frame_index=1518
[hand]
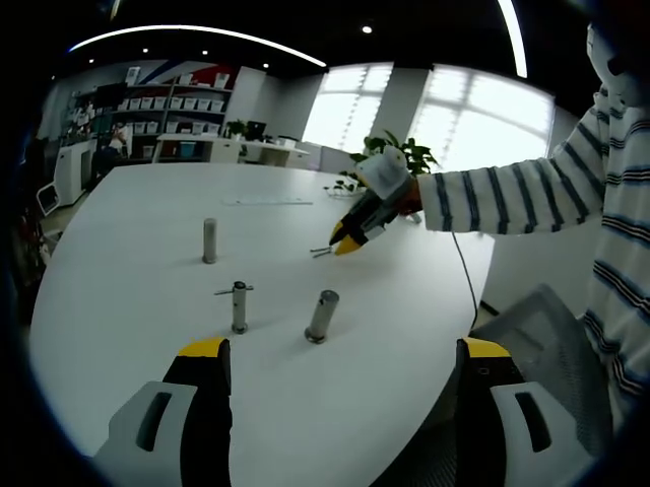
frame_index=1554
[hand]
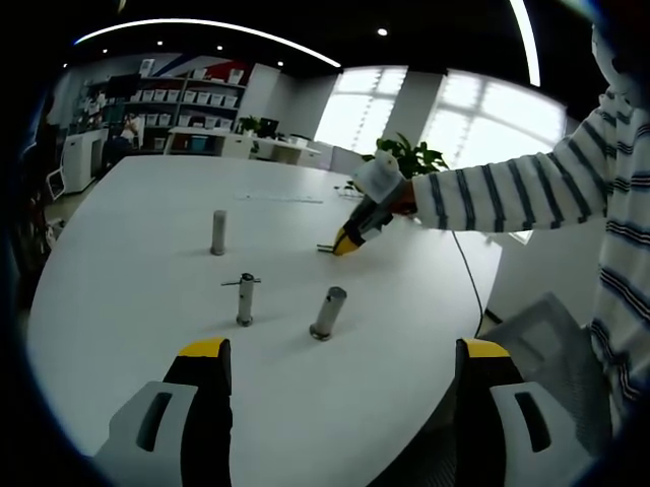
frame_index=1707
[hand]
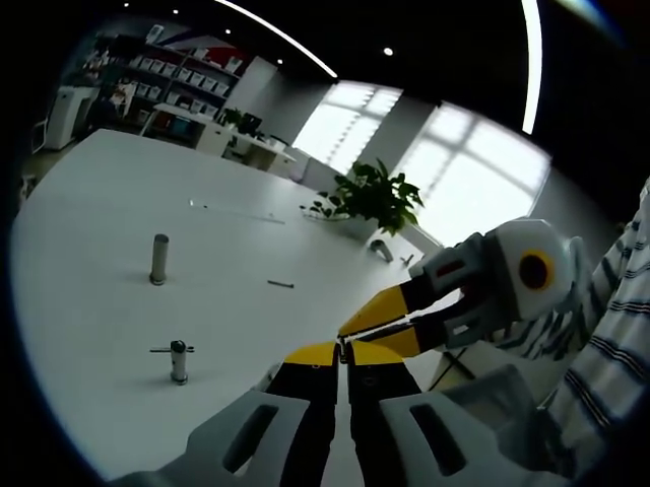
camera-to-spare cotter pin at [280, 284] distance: 0.37 metres
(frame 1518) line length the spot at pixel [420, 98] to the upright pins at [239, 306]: 3.12 metres
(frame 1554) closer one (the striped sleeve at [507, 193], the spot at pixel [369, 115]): the striped sleeve at [507, 193]
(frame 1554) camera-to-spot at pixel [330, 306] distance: 0.21 metres
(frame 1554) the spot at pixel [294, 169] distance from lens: 1.11 metres
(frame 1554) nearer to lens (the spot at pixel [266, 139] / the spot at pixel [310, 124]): the spot at pixel [266, 139]
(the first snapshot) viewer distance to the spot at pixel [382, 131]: 2.72 metres
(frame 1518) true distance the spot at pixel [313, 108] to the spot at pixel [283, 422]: 4.75 metres
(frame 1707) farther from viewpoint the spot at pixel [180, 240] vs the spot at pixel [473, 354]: the spot at pixel [473, 354]
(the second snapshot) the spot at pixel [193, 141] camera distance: 3.40 metres
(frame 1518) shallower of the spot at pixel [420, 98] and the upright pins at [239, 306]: the upright pins at [239, 306]
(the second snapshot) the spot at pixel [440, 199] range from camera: 0.32 metres
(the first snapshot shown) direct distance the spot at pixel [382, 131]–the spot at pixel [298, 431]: 3.23 metres
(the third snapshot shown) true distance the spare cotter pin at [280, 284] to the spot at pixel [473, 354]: 2.36 metres
